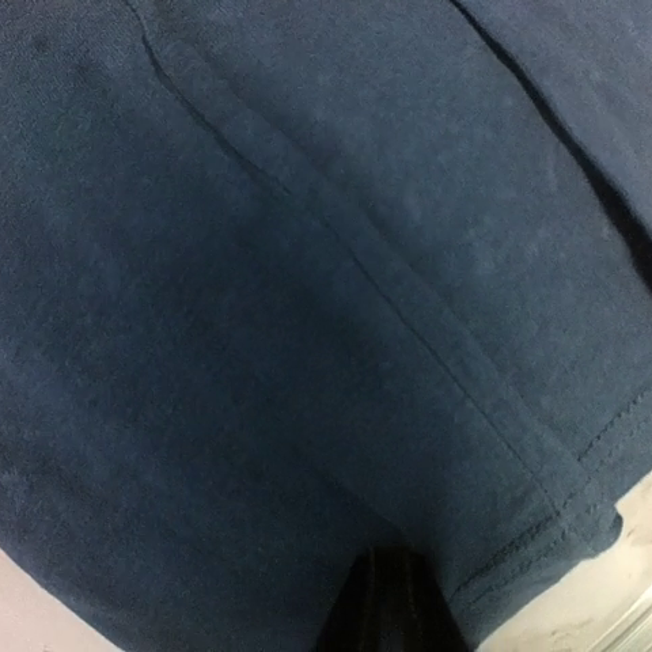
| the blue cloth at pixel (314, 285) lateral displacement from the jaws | left: 1.4 cm |
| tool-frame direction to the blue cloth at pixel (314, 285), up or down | up |
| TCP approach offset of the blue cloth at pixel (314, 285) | 1.6 cm |
